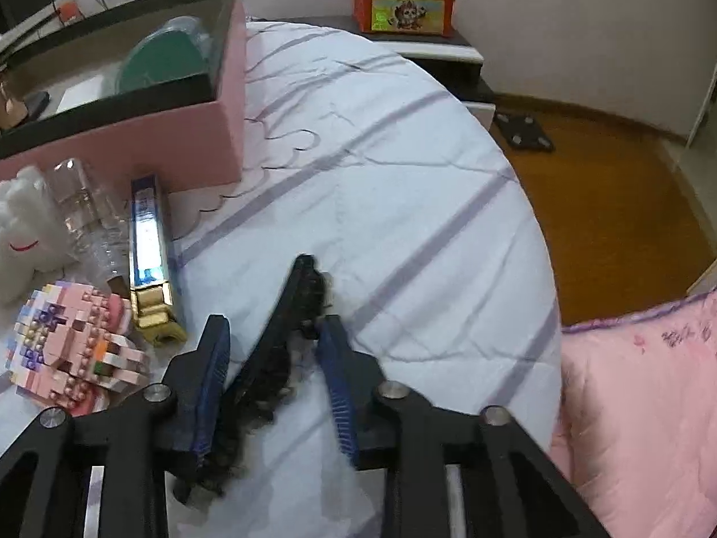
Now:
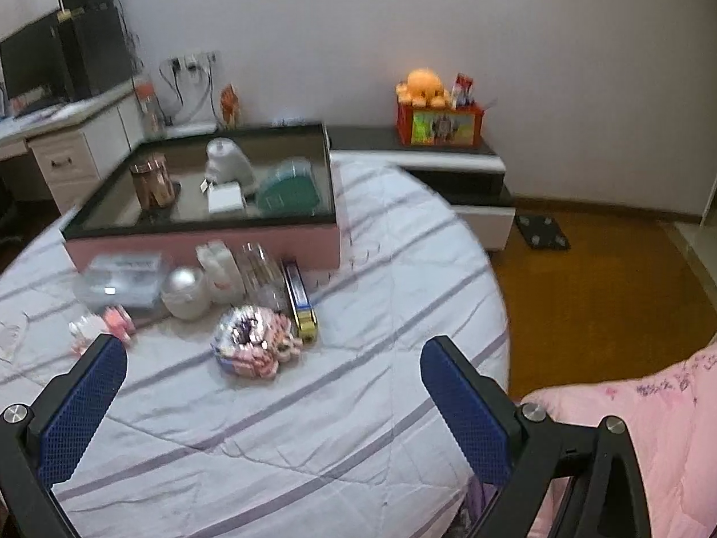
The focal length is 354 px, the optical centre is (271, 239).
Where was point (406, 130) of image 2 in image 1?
[365, 17]
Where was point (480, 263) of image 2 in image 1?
[498, 165]
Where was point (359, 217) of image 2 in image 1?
[282, 93]
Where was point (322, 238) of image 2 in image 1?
[198, 130]
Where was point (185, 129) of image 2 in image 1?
hidden
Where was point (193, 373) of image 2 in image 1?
[5, 402]
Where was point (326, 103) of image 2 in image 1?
[271, 0]
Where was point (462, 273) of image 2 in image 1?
[471, 183]
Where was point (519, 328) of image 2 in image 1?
hidden
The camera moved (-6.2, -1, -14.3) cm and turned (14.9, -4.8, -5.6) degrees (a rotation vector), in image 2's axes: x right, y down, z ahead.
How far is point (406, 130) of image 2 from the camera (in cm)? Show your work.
In image 1: (365, 17)
Lens distortion: too large to triangulate
Depth ~ 122.0 cm
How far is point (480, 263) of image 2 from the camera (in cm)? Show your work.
In image 1: (498, 165)
Lens distortion: too large to triangulate
Depth ~ 29.6 cm
